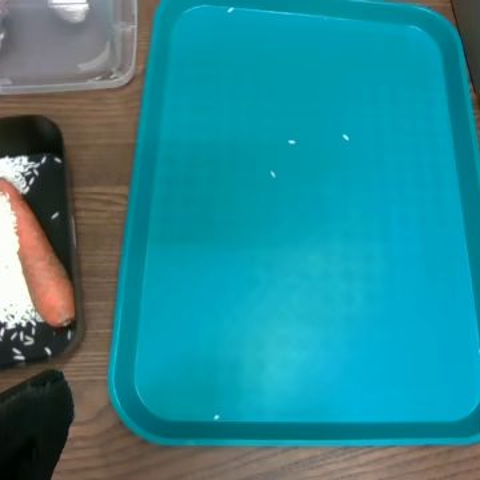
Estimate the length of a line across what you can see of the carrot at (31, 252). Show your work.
Real size ≈ 2.3 cm
Edges: (19, 256), (51, 246)
Size in the image = √((51 − 19)² + (256 − 246)²) = 34 px
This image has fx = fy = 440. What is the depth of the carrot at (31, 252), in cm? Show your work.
Depth = focal length × real size ÷ size in the image = 440 × 2.3 ÷ 34 = 29.8 cm
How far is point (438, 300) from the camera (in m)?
0.360
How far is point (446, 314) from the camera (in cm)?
35.7
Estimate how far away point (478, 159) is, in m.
0.392
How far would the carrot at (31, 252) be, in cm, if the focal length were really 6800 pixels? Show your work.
Depth = focal length × real size ÷ size in the image = 6800 × 2.3 ÷ 34 = 460.0 cm
